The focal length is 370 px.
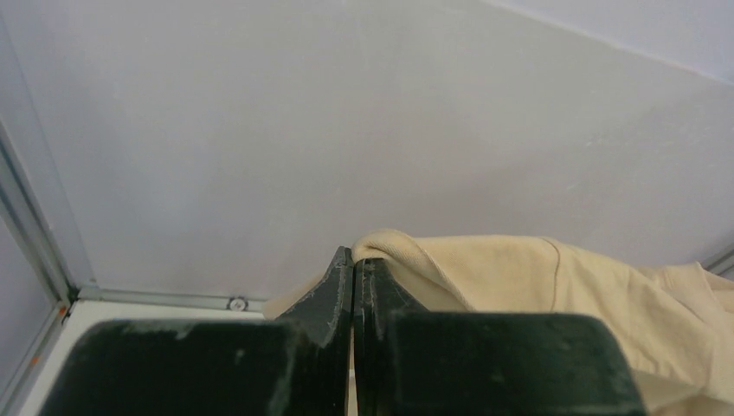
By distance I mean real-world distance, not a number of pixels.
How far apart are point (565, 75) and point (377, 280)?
0.459 m

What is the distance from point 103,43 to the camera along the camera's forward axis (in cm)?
39.0

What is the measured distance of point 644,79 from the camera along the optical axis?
1.516 ft

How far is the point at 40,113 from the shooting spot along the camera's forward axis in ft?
1.435

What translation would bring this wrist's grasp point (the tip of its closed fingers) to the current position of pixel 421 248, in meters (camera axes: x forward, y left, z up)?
(0.034, -0.030, -0.001)

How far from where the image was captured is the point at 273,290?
712 mm

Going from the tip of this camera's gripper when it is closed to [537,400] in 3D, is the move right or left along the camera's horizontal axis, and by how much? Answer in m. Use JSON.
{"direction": "right", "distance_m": 0.017}

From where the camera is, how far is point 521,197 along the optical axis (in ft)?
1.928

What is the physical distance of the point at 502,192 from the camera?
0.579m

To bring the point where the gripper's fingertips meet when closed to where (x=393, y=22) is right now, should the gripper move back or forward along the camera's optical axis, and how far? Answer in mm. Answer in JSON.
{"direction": "forward", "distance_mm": 248}

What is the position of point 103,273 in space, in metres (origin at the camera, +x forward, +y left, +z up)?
(0.645, 0.460, -0.113)

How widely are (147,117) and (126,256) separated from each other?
11.37 inches

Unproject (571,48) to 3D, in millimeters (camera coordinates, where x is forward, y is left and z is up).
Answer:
(430, -238, 185)

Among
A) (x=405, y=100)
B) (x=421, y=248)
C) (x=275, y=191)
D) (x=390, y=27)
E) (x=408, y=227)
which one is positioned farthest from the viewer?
(x=408, y=227)

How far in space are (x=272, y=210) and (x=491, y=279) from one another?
0.429 meters

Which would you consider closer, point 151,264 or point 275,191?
point 275,191

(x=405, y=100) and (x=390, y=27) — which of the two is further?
(x=405, y=100)

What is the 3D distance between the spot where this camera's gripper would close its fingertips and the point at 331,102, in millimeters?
341

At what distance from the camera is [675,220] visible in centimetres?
65.4

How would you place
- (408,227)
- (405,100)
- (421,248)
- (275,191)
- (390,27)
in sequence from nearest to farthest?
(421,248)
(390,27)
(405,100)
(275,191)
(408,227)

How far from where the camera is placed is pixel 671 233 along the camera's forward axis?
0.680 m

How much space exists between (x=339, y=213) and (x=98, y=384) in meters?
0.555

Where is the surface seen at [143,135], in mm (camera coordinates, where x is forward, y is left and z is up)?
(467, 282, 92)

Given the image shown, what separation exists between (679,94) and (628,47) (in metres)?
0.117

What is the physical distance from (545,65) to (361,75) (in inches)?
8.67

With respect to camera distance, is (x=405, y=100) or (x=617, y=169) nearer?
(x=405, y=100)

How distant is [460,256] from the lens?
7.56 inches
